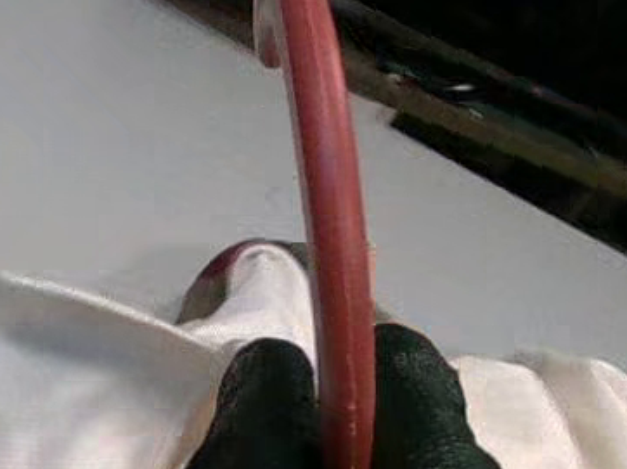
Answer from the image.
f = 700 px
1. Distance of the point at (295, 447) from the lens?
Somewhere near 6.5 cm.
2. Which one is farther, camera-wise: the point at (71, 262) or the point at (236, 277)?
It's the point at (71, 262).
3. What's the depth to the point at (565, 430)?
Roughly 23.7 cm from the viewpoint.
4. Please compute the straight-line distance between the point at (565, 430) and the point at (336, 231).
I get 20.5 cm.
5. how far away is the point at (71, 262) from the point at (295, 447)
Just about 21.5 cm.
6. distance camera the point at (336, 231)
About 6.1 cm from the camera.
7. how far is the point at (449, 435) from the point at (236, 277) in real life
Approximately 15.7 cm.
